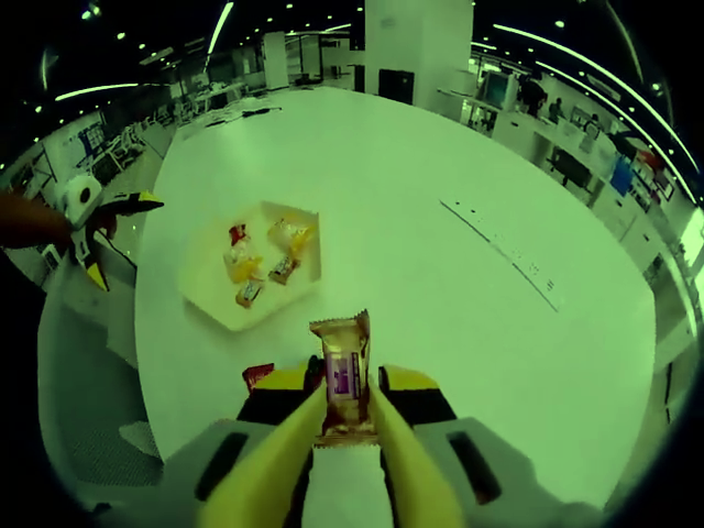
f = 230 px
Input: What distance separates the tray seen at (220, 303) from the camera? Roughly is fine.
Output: 27cm
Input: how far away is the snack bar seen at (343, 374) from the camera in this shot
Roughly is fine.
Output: 12cm
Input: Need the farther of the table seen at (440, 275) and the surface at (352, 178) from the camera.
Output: The surface at (352, 178)
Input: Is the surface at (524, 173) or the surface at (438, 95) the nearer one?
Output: The surface at (524, 173)
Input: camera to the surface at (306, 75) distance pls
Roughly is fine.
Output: 477cm
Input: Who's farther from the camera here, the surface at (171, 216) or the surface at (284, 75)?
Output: The surface at (284, 75)
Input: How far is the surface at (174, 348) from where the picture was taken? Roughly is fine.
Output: 23cm
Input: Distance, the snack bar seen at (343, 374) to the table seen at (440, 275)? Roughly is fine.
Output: 22cm
